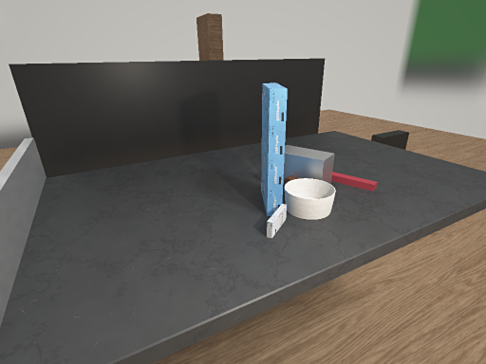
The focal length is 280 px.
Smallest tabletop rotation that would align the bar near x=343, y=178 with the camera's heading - 51 deg
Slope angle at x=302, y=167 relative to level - 90 deg
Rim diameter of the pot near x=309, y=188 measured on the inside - 100 mm
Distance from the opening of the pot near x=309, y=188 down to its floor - 45 mm
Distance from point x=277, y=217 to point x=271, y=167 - 94 mm
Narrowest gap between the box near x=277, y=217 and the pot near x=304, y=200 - 20 mm
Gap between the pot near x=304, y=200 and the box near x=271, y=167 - 10 mm
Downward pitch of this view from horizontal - 24 deg
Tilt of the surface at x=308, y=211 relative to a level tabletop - 84 deg
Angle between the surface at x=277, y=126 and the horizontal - 90 deg
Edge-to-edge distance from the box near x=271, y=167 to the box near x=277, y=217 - 9 mm
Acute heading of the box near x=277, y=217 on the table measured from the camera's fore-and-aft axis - 28 deg
